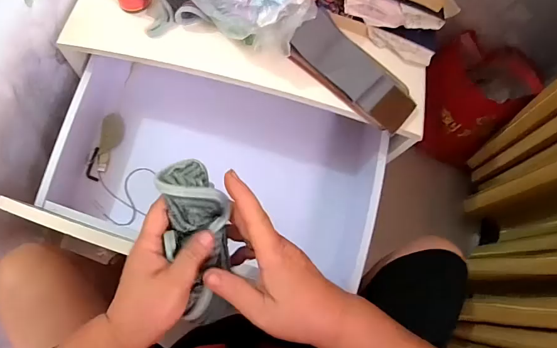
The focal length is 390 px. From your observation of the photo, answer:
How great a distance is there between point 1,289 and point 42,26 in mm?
354

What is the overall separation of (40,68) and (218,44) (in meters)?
0.252

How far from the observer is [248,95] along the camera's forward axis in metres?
0.574

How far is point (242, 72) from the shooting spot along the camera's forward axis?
1.423 feet

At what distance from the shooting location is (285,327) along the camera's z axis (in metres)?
0.275

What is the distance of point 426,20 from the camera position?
44.6cm

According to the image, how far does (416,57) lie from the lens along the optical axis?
18.20 inches

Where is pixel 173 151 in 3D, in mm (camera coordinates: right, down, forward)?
(-152, -32, 549)

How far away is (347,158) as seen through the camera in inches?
22.70

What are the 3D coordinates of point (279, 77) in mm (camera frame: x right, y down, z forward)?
(4, -109, 437)

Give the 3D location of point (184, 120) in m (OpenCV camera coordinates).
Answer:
(-0.139, -0.081, 0.564)

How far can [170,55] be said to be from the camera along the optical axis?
1.392ft

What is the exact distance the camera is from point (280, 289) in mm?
273

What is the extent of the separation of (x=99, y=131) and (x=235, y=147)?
208 mm

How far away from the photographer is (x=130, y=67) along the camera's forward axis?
1.857 feet

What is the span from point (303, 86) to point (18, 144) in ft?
1.262
